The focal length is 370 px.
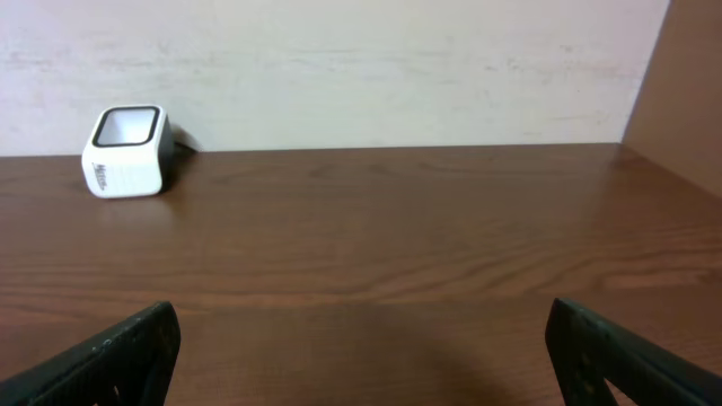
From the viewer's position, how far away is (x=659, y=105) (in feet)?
1.929

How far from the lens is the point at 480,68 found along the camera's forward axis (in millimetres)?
577

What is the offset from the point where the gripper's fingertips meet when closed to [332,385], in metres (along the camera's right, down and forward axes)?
(-0.018, 0.095, 0.162)

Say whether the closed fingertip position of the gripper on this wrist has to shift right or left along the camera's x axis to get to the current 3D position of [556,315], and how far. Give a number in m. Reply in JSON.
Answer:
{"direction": "right", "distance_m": 0.050}

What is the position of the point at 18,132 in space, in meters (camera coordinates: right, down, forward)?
(-0.521, -0.106, 0.557)

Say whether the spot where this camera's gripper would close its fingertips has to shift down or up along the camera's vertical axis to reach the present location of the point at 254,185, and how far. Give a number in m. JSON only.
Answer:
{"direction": "up", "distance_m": 0.057}

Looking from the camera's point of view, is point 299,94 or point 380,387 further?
point 299,94

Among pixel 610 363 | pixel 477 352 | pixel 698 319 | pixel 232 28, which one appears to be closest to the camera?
pixel 610 363

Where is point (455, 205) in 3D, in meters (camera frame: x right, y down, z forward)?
(0.125, 0.006, 0.468)

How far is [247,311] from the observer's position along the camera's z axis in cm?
31.4

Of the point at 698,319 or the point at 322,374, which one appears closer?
the point at 322,374

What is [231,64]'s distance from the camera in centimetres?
53.9

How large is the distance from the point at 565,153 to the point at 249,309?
1.859 ft

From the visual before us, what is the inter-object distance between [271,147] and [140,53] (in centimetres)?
22.5

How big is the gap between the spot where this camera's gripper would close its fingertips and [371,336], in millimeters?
211

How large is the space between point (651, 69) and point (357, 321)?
0.651 metres

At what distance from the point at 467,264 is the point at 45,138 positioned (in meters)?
0.650

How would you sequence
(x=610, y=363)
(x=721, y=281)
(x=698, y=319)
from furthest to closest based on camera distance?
1. (x=721, y=281)
2. (x=698, y=319)
3. (x=610, y=363)

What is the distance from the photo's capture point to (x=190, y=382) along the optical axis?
0.843ft

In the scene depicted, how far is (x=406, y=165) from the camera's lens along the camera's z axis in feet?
1.871

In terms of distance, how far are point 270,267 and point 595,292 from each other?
309mm

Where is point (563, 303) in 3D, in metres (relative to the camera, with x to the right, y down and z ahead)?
(0.051, 0.025, 0.090)

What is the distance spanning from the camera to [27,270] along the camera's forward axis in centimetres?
35.8

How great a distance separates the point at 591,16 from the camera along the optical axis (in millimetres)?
557

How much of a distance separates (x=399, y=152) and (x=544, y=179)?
0.223m

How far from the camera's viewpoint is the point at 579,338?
8.2 centimetres

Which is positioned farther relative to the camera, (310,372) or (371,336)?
(371,336)
